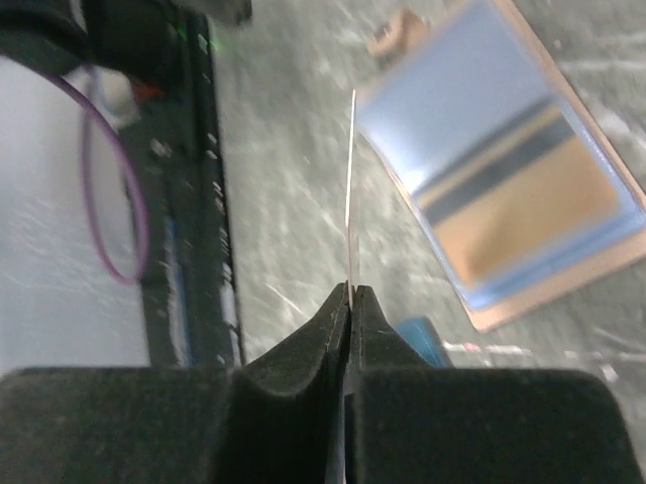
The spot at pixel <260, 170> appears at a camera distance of 32.9 cm.
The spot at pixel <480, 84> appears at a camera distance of 22.1 cm.
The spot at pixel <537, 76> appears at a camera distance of 20.7 cm.
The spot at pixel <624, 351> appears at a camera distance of 19.7 cm.
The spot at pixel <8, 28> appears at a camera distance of 26.5 cm.
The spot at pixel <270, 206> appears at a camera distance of 32.6 cm.
